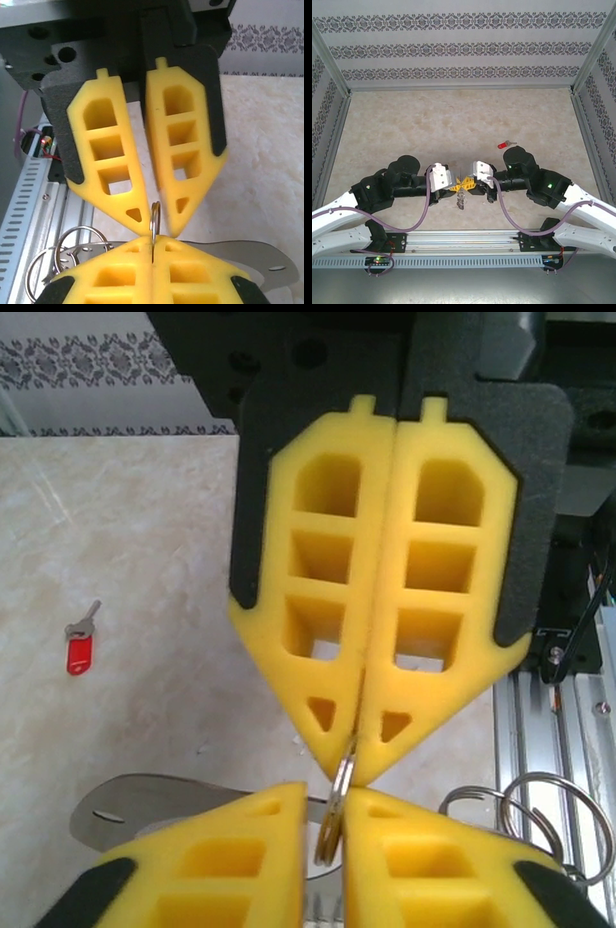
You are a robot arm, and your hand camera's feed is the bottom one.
### 10 inches — is the surface at (140, 636) closer than that to the camera? Return a boolean.
false

### Is the surface at (92, 539) or is the surface at (260, 600) the farther one from the camera? Tell me briefly.
It's the surface at (92, 539).

### So which is further, the surface at (16, 413) or the surface at (73, 342)? Tell me briefly.
The surface at (16, 413) is the more distant one.

### How far off is the surface at (33, 384) from whoever took this picture? Tell me briefly.
30.2 inches or so.

